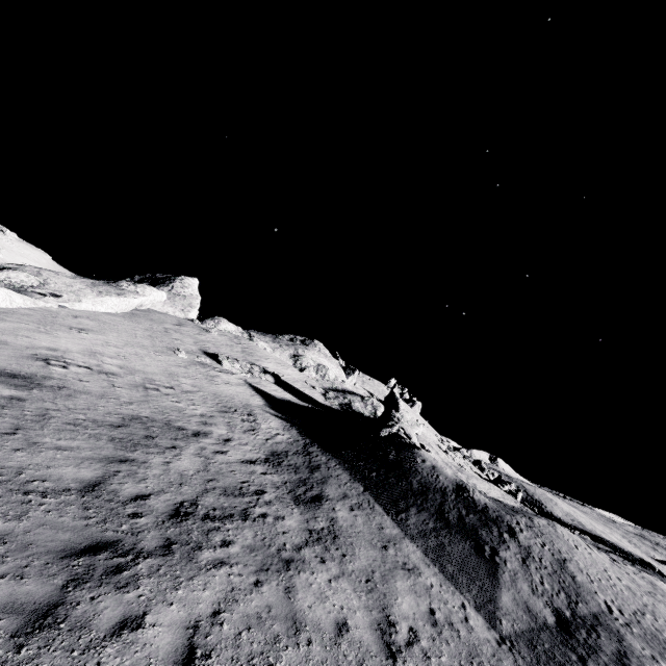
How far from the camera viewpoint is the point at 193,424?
51.0ft

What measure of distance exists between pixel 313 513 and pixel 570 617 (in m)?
8.77

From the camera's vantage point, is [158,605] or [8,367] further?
[8,367]

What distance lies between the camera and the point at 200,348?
2898cm

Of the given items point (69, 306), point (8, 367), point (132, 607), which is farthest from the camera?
point (69, 306)

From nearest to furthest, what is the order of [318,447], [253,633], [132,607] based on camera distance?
[132,607]
[253,633]
[318,447]

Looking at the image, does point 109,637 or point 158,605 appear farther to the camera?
point 158,605

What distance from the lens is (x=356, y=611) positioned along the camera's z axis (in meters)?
7.62

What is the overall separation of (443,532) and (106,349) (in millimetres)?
19544

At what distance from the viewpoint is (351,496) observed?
1408 cm

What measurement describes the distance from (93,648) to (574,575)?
1603cm

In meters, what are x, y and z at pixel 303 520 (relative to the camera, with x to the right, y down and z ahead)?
(-0.99, 6.24, 11.06)

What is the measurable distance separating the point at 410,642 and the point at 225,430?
1182 centimetres

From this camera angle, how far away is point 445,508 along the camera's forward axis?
14961 mm

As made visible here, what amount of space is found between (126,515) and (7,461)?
122 inches

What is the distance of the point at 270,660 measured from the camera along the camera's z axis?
5.48 metres

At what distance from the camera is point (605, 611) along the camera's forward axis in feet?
37.9

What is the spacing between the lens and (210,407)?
18703 millimetres

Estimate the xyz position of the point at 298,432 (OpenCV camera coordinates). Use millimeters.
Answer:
(-2177, 6207, 20797)

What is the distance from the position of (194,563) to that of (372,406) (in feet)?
102

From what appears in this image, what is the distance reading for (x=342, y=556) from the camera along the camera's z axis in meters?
9.77

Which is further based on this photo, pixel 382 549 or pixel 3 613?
pixel 382 549

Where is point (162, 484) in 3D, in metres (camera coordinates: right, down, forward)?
(-4.99, 4.44, 9.77)
